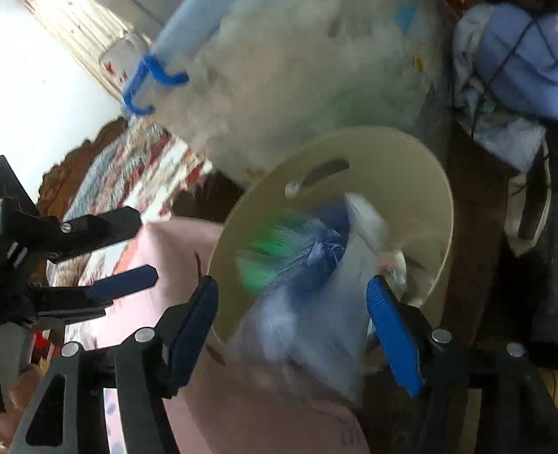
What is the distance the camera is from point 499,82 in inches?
10.29

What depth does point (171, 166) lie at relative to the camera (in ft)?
3.143

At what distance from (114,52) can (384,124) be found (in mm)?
428

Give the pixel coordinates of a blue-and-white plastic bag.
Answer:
[314,286]

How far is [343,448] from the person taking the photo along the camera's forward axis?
0.194 metres

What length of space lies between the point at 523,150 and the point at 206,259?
581 mm

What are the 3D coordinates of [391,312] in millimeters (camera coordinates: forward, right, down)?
(89, 40, 31)

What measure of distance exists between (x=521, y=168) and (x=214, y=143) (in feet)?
1.583

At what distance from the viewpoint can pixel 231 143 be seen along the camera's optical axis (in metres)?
0.376

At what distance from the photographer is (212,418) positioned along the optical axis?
0.472 feet

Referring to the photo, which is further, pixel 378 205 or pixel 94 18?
pixel 94 18

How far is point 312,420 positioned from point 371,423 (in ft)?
0.360

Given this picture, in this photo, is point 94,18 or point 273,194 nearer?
point 273,194

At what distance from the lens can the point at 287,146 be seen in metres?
0.316

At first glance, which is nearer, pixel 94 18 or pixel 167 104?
pixel 167 104

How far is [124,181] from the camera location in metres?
1.362

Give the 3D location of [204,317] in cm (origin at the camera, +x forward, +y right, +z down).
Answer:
(9.9, -2.9, 3.5)

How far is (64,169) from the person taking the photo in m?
1.786
